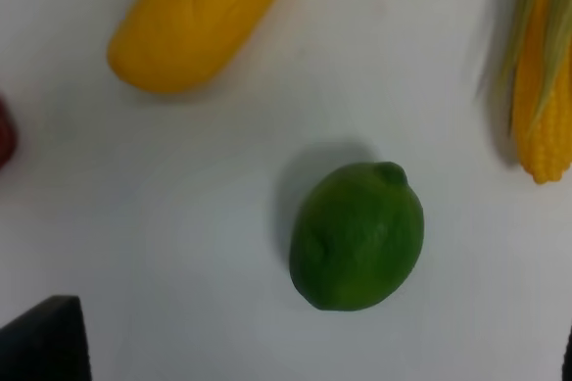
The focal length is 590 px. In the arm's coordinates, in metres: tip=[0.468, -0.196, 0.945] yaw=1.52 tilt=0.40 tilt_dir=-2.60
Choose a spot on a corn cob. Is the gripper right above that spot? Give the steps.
Corn cob: at (558, 75)
Where the gripper would land: (398, 242)
Error right in the picture: about 0.068 m
Error up in the picture: about 0.075 m
Picture right, in the arm's axes = (cos(yaw), sin(yaw)) = (cos(1.52), sin(1.52)) = (0.051, 0.999)
Picture up, in the arm's axes = (-sin(yaw), cos(yaw)) = (-0.999, 0.051)
Move = error right * picture right + error up * picture up = 0.068 * (0.051, 0.999) + 0.075 * (-0.999, 0.051) = (-0.071, 0.072) m
Target = tip + move = (0.468, -0.196) + (-0.071, 0.072) = (0.397, -0.124) m
Length of the move = sqrt((-0.071)^2 + 0.072^2) = 0.101 m
Lined up (within 0.02 m)? 0.101 >= 0.02, so no
